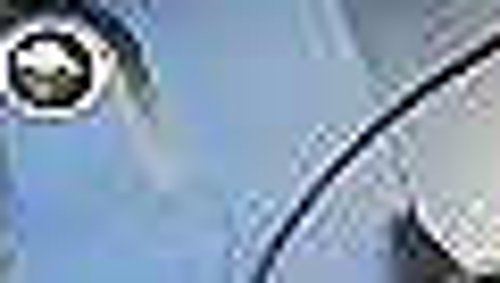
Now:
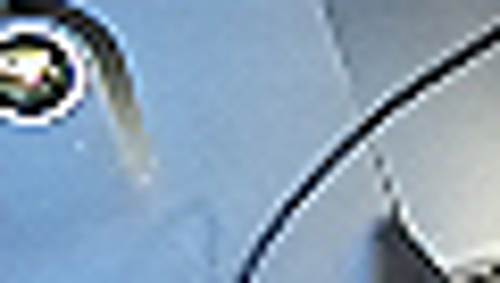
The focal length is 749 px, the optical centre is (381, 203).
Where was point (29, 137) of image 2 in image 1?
[49, 129]
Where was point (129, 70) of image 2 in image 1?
[145, 62]
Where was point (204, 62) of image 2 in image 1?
[222, 58]
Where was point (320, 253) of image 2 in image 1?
[337, 248]
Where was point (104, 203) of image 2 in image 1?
[123, 197]
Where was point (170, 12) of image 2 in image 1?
[188, 8]
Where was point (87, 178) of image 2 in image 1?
[107, 172]
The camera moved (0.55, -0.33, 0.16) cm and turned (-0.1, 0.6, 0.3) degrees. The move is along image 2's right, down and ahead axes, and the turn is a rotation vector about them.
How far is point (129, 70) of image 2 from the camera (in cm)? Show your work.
In image 1: (145, 62)
Lens distortion: small
With the camera's turn undone = (145, 62) rotated by (0.1, -0.6, -0.3) degrees = (136, 61)
Disparity in y = 61 - 70 = -9 px, too small to triangulate
Depth by eye ~ 41.9 cm
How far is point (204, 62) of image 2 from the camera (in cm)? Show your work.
In image 1: (222, 58)
Lens distortion: small
With the camera's turn undone = (222, 58) rotated by (0.1, -0.6, -0.3) degrees = (213, 57)
Disparity in x = 213 - 204 = 9 px, too small to triangulate
Depth by eye ~ 43.5 cm
